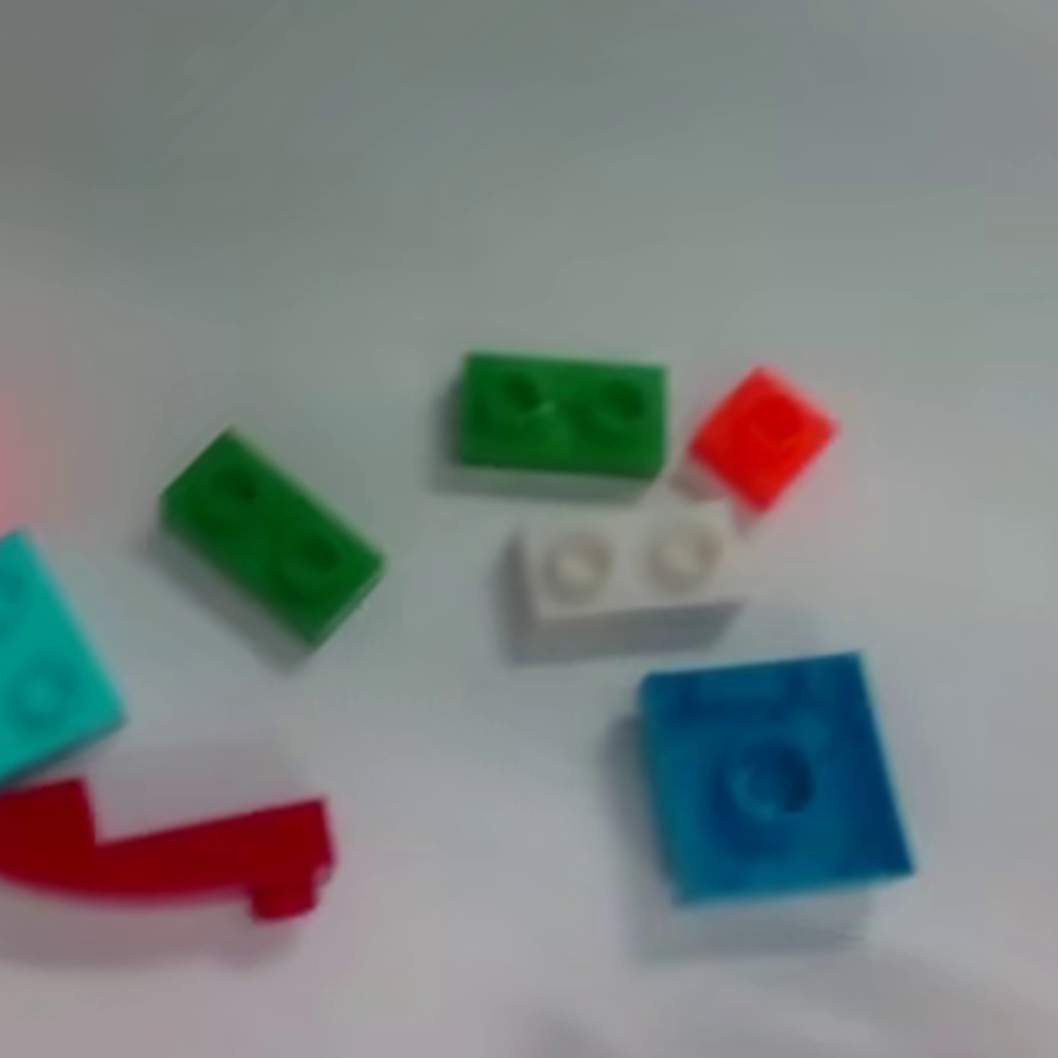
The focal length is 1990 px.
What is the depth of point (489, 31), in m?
0.333
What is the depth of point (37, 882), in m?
0.265
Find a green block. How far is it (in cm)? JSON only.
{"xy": [250, 522], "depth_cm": 28.8}
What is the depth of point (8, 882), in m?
0.265
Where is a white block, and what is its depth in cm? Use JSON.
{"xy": [594, 568], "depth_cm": 28.7}
